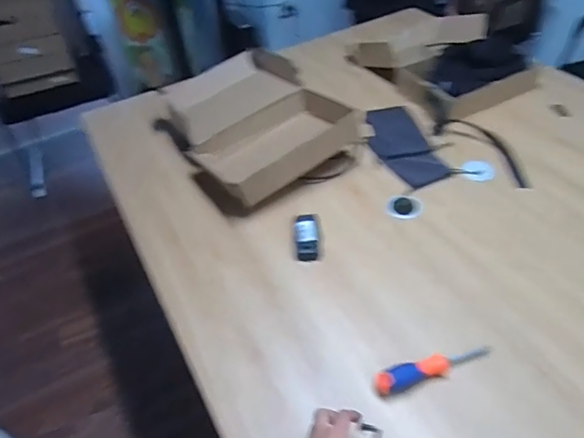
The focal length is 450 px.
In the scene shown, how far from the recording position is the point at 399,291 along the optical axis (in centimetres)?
76.1

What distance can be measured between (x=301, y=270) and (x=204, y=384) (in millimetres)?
260

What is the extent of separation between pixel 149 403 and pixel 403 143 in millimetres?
1152

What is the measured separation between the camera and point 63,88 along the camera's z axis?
227.9 centimetres

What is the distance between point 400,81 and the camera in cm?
127.0

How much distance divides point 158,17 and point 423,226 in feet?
7.369

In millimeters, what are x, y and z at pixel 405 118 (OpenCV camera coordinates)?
(291, -258, 1162)

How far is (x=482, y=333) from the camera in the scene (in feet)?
2.285

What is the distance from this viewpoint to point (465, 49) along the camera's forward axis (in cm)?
118.2

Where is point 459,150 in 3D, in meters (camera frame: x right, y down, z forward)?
(0.381, -0.157, 1.037)

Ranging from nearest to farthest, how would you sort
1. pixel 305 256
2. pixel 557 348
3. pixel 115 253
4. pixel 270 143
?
pixel 557 348 → pixel 305 256 → pixel 270 143 → pixel 115 253

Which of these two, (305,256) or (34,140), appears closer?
(305,256)

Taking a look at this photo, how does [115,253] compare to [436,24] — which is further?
[115,253]

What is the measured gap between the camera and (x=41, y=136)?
237.9 cm

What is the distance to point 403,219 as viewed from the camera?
89.0cm

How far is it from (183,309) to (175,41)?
224.2 cm

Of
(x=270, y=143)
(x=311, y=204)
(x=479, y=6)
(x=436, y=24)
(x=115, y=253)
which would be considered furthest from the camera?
(x=479, y=6)

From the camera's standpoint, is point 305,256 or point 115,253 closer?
point 305,256

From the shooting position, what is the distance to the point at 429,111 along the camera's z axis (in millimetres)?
1155

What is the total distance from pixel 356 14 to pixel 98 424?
186.3 centimetres

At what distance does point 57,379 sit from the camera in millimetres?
1617

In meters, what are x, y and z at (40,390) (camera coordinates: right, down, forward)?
(-0.841, 0.575, 1.522)

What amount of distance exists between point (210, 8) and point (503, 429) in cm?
254.7
